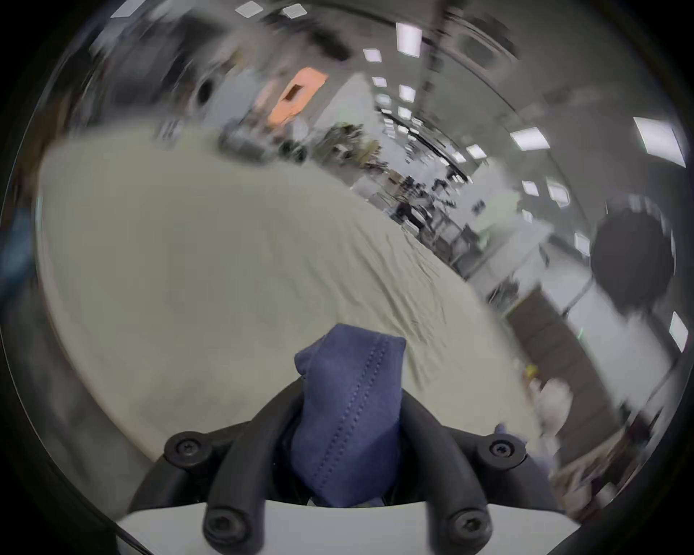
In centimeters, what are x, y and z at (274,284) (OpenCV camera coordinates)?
(-10.7, 1.0, 28.8)

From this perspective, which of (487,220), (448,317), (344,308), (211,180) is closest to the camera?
(344,308)

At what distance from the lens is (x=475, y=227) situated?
138.45 inches

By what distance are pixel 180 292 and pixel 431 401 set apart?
387mm

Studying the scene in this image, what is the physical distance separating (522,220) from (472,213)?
2.648 metres

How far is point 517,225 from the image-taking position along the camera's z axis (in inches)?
107.94

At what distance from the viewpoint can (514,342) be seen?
2.507ft

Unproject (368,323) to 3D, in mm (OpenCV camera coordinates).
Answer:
(35, 77, 336)

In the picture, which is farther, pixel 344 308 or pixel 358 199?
pixel 358 199

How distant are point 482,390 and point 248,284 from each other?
515 mm

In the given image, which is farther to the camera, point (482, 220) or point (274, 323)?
point (482, 220)

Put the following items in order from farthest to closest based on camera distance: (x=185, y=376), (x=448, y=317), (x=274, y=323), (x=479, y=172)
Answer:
(x=479, y=172), (x=448, y=317), (x=274, y=323), (x=185, y=376)

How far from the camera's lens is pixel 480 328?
2.056 ft

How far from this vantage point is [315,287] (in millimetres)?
332

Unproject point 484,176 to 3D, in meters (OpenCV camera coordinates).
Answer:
(4.054, -2.994, 4.704)

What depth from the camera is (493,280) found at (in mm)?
2676

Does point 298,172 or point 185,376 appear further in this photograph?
point 298,172

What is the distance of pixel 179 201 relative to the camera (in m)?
0.285

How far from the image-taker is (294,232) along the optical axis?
424 mm

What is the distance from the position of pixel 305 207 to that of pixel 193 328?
45.7 centimetres

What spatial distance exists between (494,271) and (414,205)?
2.105 meters

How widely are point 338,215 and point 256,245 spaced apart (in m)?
0.383

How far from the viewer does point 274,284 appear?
28.8 centimetres
